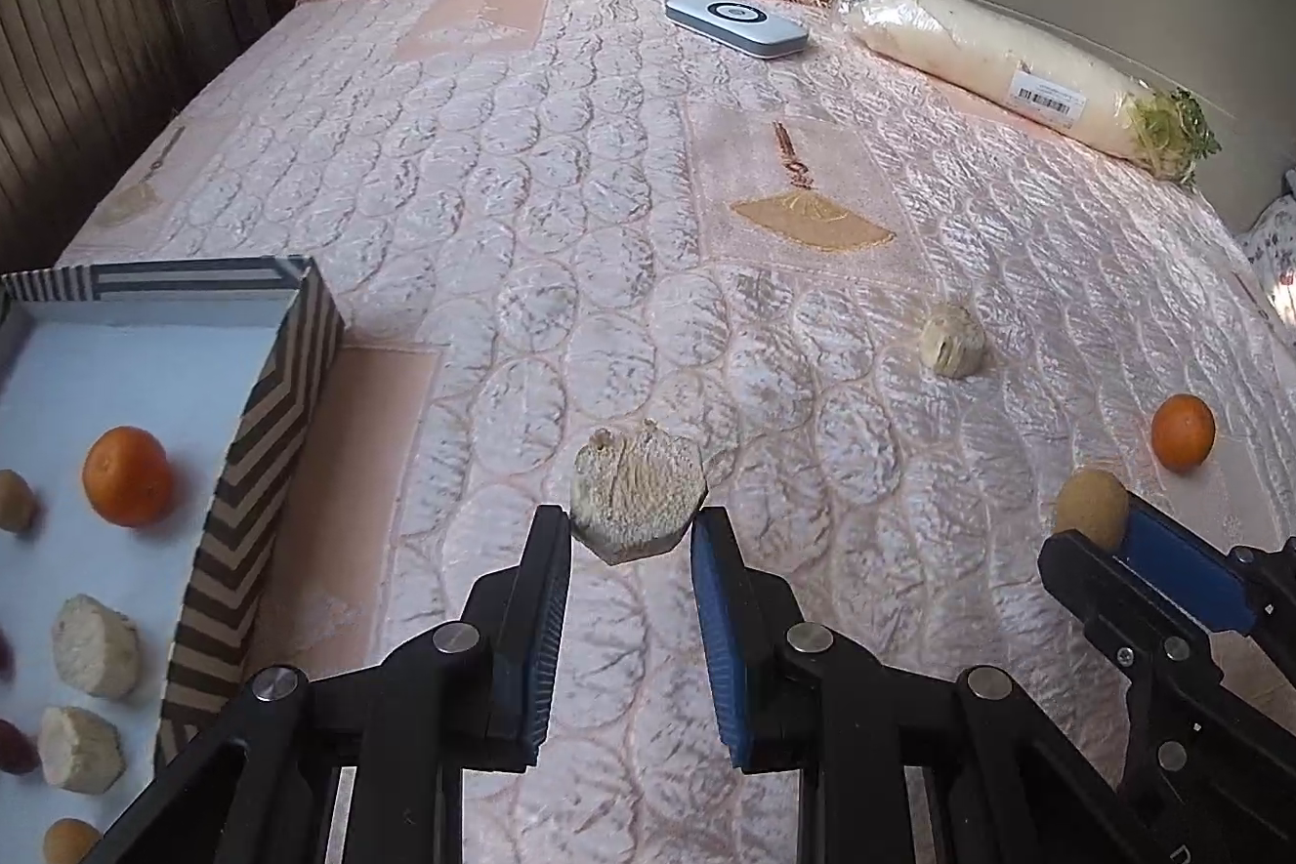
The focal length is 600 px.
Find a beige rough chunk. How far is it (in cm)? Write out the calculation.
Location: (637, 493)
Edges: (570, 503), (704, 479)
Apparent size = sqrt((704 - 570)**2 + (503 - 479)**2) = 136 px
True size ~ 2.8 cm
Distance = focal length * true size / apparent size = 600 * 2.8 / 136 = 12.4 cm
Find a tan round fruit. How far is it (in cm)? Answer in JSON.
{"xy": [1093, 502], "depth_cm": 11.7}
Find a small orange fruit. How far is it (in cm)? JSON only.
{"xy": [127, 479], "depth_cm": 13.9}
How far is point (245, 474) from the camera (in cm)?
14.2
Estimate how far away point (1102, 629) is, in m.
0.100
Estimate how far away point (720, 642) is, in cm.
8.6
